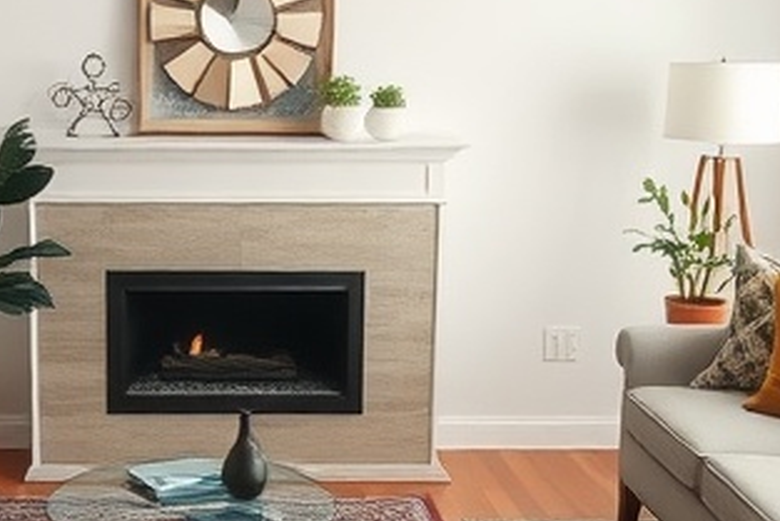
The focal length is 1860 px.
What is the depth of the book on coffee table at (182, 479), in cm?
477.7
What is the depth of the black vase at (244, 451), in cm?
459.0
